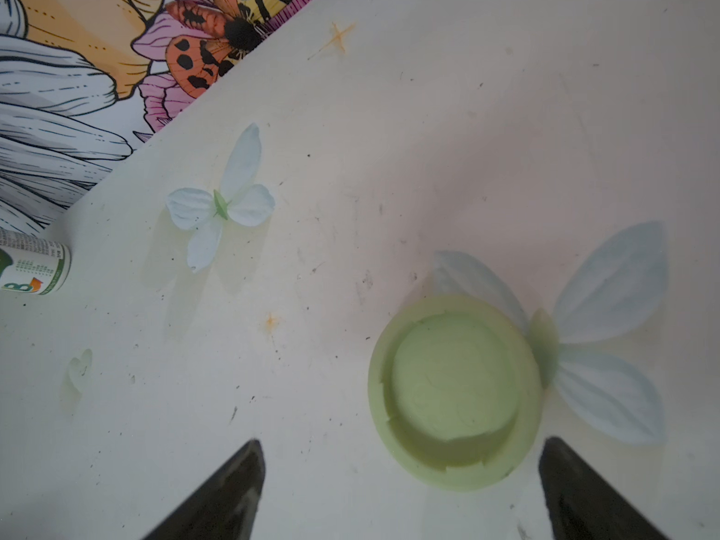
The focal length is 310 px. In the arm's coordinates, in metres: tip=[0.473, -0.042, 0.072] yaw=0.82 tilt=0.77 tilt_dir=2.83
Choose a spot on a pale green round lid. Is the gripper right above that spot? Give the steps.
Pale green round lid: pixel (454, 391)
Going straight down, the gripper lands at: (450, 416)
Offset right in the picture ~ 0.002 m
Offset up in the picture ~ 0.011 m
Picture right, in the arm's axes = (cos(yaw), sin(yaw)) = (cos(0.82), sin(0.82)) = (0.682, 0.731)
Picture up, in the arm's axes = (-sin(yaw), cos(yaw)) = (-0.731, 0.682)
Move = offset right * picture right + offset up * picture up = 0.002 * (0.682, 0.731) + 0.011 * (-0.731, 0.682) = (-0.007, 0.009) m
Target = tip + move = (0.473, -0.042) + (-0.007, 0.009) = (0.466, -0.033) m
Distance to move = sqrt((-0.007)**2 + 0.009**2) = 0.011 m
Lined up (within 0.02 m)? 0.011 < 0.02, so yes
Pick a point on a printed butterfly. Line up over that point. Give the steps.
Printed butterfly: pixel (202, 60)
Going straight down, the gripper lands at: (450, 416)
Offset right in the picture ~ -0.209 m
Offset up in the picture ~ 0.256 m
Picture right, in the arm's axes = (cos(yaw), sin(yaw)) = (cos(0.82), sin(0.82)) = (0.682, 0.731)
Picture up, in the arm's axes = (-sin(yaw), cos(yaw)) = (-0.731, 0.682)
Move = offset right * picture right + offset up * picture up = -0.209 * (0.682, 0.731) + 0.256 * (-0.731, 0.682) = (-0.330, 0.022) m
Target = tip + move = (0.473, -0.042) + (-0.330, 0.022) = (0.143, -0.020) m
Distance to move = sqrt((-0.330)**2 + 0.022**2) = 0.331 m
Lined up before moving (within 0.02 m)? 0.331 >= 0.02, so no
